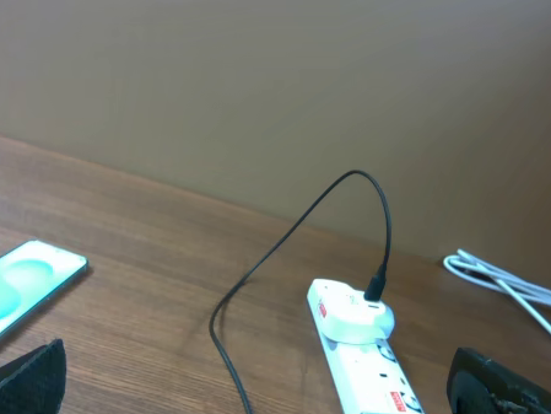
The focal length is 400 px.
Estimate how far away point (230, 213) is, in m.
0.609
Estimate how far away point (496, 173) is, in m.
0.601
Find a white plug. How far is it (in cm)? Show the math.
Pixel: (355, 321)
Edges: (336, 340), (359, 291)
Size in the image = √((359 − 336)² + (340 − 291)²) = 54 px
Actual size ≈ 5.3 cm
Distance from the camera = focal length × actual size / size in the image = 400 × 5.3 / 54 = 39.3 cm
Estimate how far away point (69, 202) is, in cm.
50.7
